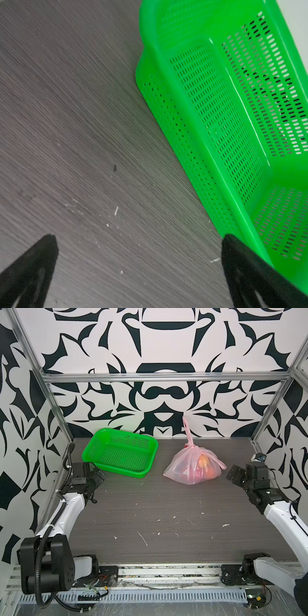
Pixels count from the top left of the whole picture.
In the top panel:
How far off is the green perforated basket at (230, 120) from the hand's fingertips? 319mm
